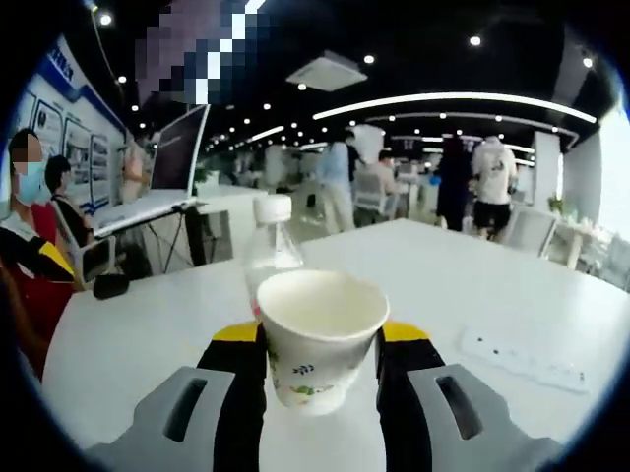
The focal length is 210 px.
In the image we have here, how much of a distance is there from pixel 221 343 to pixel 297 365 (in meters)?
0.035

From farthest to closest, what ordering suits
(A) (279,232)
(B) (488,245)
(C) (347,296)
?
(B) (488,245), (A) (279,232), (C) (347,296)

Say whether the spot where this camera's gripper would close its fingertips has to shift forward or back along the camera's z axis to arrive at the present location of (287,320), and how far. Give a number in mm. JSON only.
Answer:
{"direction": "back", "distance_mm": 41}

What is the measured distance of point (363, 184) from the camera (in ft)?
8.977

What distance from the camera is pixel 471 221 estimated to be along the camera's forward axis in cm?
184.7

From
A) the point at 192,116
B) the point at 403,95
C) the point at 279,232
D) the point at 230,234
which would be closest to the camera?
the point at 279,232

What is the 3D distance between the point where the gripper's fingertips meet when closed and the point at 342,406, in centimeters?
10.6

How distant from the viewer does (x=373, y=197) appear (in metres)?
2.678

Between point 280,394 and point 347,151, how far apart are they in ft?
9.056

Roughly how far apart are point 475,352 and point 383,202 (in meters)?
2.567

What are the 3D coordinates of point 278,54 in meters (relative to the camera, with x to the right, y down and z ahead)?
(-0.617, -2.660, 2.239)

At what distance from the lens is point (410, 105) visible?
3.857 metres

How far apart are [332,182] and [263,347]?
2627mm

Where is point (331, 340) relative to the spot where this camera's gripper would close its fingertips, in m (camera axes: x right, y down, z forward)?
(-0.007, -0.013, -0.054)

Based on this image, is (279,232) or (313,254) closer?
(279,232)

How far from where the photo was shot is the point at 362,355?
0.283 ft

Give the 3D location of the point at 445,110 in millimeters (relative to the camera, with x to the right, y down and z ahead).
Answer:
(2949, -2845, 3620)

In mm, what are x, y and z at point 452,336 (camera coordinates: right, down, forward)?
(179, 142, 214)

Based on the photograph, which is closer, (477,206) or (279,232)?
(279,232)

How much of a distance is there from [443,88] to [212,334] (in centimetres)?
428.6

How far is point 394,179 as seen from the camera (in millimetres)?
2640

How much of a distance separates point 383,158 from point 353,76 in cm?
142.4

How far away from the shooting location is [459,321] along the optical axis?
0.791 ft

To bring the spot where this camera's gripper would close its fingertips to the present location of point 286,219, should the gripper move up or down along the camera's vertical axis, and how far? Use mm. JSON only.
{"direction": "up", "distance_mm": 65}

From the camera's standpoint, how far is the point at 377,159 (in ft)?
8.593

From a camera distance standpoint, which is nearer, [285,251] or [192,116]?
[285,251]

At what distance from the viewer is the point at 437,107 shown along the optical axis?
3.627 metres
